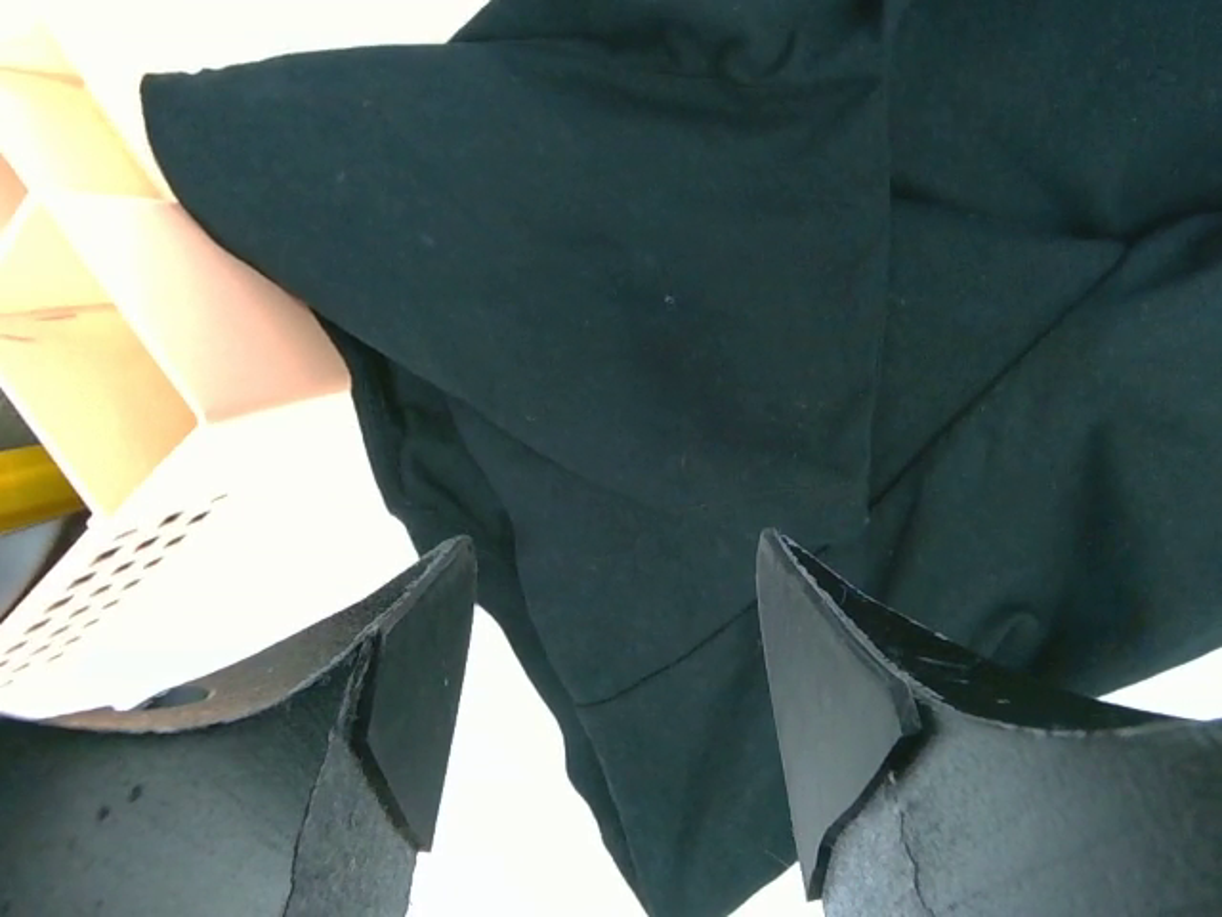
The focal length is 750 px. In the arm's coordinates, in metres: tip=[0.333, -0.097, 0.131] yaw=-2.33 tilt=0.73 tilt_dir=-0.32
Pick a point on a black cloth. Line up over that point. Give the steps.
Black cloth: pixel (673, 277)
Going straight down, the gripper lands at: (720, 458)
Gap right in the picture ≈ -0.015 m
Gap up in the picture ≈ 0.055 m
Picture right, in the arm's axes = (cos(yaw), sin(yaw)) = (cos(-2.33), sin(-2.33)) = (-0.688, -0.725)
Picture up, in the arm's axes = (-sin(yaw), cos(yaw)) = (0.725, -0.688)
Move = gap right · picture right + gap up · picture up = -0.015 · (-0.688, -0.725) + 0.055 · (0.725, -0.688) = (0.050, -0.027) m
Goal = tip + move = (0.333, -0.097) + (0.050, -0.027) = (0.383, -0.124) m
Length of the move = √(0.050² + (-0.027)²) = 0.057 m
Lined up to begin with (within 0.02 m)? 0.057 ≥ 0.02, so no
